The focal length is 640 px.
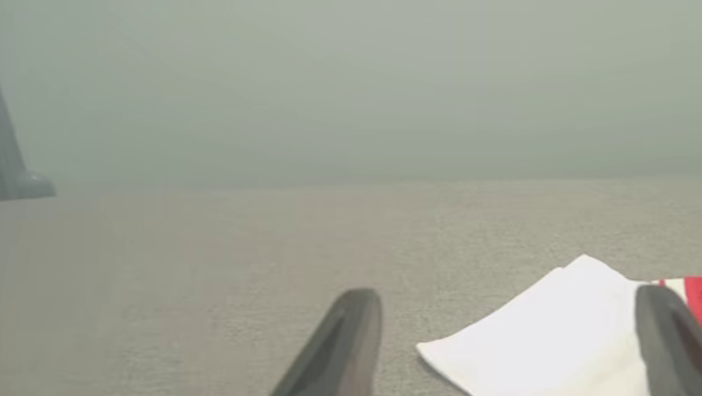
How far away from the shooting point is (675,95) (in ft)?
2.546

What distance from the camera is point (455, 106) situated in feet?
2.621

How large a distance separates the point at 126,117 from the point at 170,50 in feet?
0.327

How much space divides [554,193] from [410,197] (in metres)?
0.109

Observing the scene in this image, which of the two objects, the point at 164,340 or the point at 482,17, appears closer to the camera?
the point at 164,340

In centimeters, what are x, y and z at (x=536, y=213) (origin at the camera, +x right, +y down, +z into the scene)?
(12.9, 1.0, 44.3)

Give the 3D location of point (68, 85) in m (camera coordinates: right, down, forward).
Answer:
(-0.301, -0.120, 0.812)

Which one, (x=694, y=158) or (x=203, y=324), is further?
(x=694, y=158)

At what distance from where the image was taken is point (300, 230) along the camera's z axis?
17.25 inches

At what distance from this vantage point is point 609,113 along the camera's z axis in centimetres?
79.2

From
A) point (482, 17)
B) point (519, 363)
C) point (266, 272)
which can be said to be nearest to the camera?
point (519, 363)

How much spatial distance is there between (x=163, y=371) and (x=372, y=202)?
0.650 feet

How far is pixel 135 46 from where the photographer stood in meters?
0.786

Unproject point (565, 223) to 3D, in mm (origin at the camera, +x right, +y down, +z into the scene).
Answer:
(145, 17, 425)

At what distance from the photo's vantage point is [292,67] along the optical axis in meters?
0.787

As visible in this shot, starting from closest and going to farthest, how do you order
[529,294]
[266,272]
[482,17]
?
1. [529,294]
2. [266,272]
3. [482,17]

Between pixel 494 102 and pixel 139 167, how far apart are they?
1.416 feet

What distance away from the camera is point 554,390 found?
0.894 ft

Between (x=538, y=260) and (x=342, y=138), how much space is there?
47.1cm

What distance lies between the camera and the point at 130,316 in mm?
363

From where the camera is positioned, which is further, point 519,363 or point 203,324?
point 203,324

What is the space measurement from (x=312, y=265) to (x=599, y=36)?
20.89 inches

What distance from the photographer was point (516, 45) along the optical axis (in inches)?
29.95
